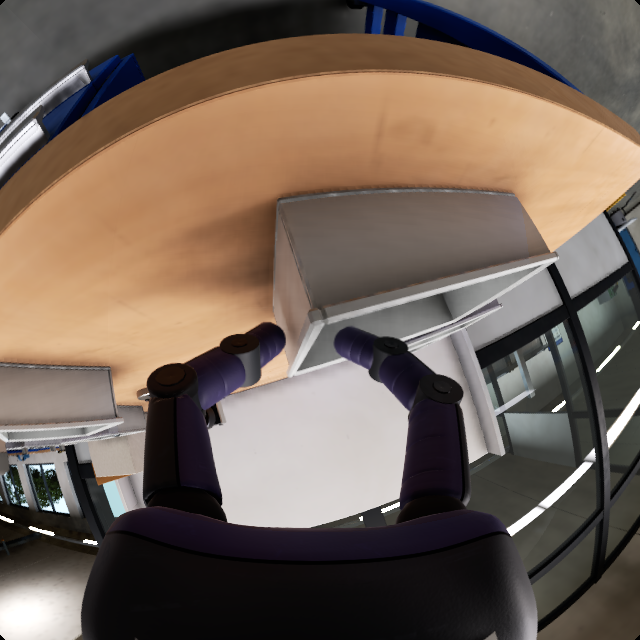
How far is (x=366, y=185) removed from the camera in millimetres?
99

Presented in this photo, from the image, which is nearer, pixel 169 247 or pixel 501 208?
pixel 169 247

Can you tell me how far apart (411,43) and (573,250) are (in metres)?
1.496

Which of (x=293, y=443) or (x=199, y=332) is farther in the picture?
(x=293, y=443)

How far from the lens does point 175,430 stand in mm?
62

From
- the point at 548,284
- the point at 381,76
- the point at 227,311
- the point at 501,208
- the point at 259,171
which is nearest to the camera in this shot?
the point at 381,76

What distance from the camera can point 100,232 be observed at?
0.069 meters

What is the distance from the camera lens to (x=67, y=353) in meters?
0.133

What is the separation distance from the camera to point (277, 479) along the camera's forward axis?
1.972 ft

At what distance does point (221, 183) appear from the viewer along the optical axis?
0.075 metres

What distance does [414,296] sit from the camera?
0.083 m

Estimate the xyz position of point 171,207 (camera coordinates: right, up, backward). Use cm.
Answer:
(-4.9, 3.8, -7.5)

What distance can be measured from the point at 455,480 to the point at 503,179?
150mm

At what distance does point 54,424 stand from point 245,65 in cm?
24.0

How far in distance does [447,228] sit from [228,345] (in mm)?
104

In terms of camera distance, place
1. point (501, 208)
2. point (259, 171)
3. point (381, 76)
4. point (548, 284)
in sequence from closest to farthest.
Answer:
point (381, 76) < point (259, 171) < point (501, 208) < point (548, 284)

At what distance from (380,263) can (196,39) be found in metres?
0.925

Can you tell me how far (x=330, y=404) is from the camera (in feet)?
2.150

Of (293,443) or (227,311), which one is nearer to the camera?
(227,311)

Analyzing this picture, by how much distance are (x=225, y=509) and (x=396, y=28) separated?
4.232 ft

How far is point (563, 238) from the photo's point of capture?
277 mm

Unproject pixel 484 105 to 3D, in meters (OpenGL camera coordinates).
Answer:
(0.060, 0.079, -0.064)

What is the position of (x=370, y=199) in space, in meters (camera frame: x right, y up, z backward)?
(0.020, 0.047, -0.098)
